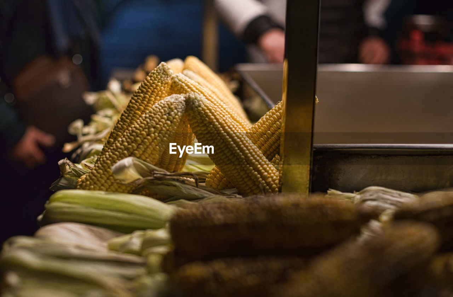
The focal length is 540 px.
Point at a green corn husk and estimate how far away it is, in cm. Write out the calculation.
Pixel: (107, 210)
Edges: (46, 206), (172, 214)
Size in the image = sqrt((172 - 46)^2 + (214 - 206)^2) = 126 px
Real size ≈ 15.2 cm
Distance = focal length * real size / size in the image = 540 * 15.2 / 126 = 65.1 cm
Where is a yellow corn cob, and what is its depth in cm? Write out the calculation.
Pixel: (138, 144)
Edges: (82, 188), (183, 101)
Size in the image = sqrt((183 - 82)^2 + (188 - 101)^2) = 133 px
Real size ≈ 16.9 cm
Distance = focal length * real size / size in the image = 540 * 16.9 / 133 = 68.6 cm
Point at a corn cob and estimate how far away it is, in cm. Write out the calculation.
Pixel: (262, 227)
Edges: (171, 233), (357, 218)
Size in the image = sqrt((357 - 171)^2 + (233 - 218)^2) = 187 px
Real size ≈ 18.0 cm
Distance = focal length * real size / size in the image = 540 * 18.0 / 187 = 52.0 cm
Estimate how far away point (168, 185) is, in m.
0.697
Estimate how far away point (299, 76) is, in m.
0.653
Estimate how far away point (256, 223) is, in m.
0.517
